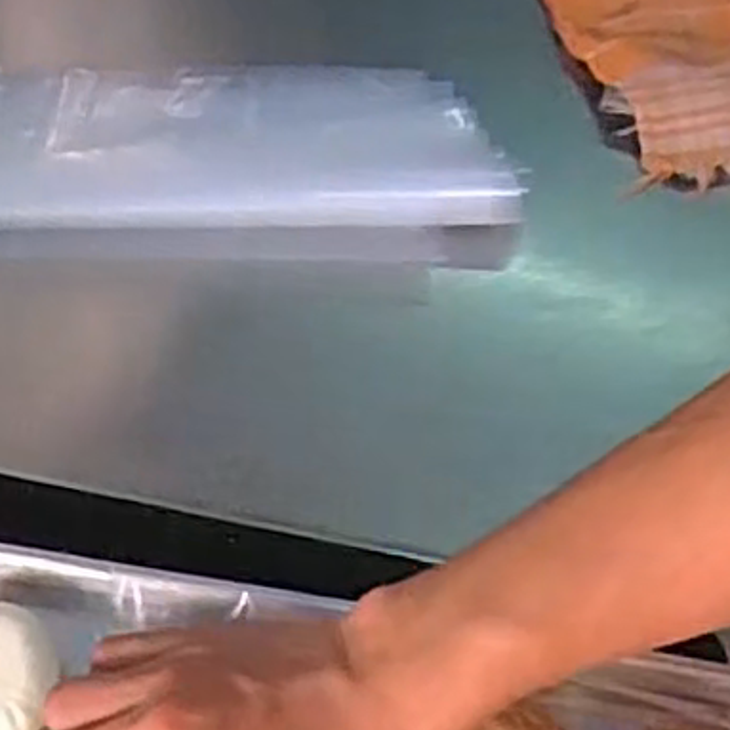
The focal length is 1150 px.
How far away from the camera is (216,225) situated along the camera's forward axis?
679 mm

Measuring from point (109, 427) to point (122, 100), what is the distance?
257 millimetres

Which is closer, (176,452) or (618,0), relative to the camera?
(176,452)

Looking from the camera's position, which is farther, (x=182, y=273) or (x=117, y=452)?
(x=182, y=273)

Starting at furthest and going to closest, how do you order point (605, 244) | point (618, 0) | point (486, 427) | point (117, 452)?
1. point (618, 0)
2. point (605, 244)
3. point (486, 427)
4. point (117, 452)

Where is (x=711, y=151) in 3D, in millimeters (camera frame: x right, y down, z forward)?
(228, -142, 789)

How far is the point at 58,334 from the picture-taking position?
0.612m

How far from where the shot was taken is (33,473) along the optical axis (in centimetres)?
56.1

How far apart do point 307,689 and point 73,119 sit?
1.485 feet

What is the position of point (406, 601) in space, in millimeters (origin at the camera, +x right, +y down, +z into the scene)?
(14, 81, 401)

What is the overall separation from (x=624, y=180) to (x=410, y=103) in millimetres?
152

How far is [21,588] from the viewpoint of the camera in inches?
19.95

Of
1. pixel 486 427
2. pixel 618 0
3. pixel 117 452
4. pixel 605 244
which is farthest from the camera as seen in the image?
pixel 618 0

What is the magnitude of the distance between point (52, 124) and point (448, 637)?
1.494 ft

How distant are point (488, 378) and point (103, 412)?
21.4 cm

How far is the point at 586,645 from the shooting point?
1.282ft

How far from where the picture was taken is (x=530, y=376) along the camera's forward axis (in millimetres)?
662

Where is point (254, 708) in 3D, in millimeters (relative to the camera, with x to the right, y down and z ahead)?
(-36, 111, 372)

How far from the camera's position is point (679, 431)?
40.2 cm

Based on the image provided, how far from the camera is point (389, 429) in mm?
618

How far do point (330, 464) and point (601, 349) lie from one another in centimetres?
19.0

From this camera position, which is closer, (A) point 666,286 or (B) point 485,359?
(B) point 485,359

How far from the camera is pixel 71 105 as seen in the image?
717 mm
